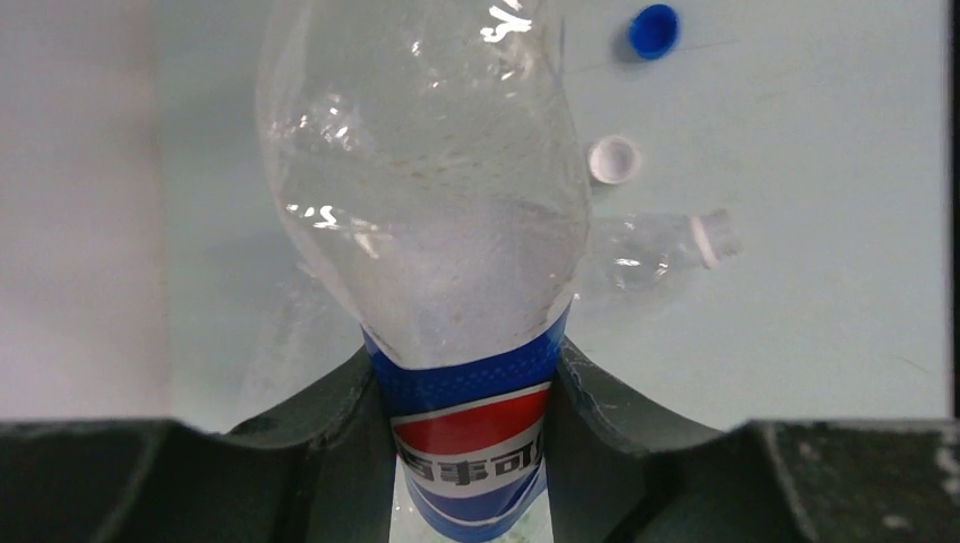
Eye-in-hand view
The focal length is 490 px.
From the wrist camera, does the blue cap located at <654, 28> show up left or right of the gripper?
To line up with the blue cap located at <654, 28>, the gripper must shift right.
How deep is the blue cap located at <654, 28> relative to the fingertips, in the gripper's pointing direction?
The approach depth from the fingertips to the blue cap located at <654, 28> is about 0.234 meters.
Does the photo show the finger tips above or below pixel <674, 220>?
In the photo, the finger tips are below pixel <674, 220>.
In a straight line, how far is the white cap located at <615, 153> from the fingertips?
Measured at the fingertips, my distance to the white cap located at <615, 153> is 0.222 meters.
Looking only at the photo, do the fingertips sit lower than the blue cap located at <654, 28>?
Yes.
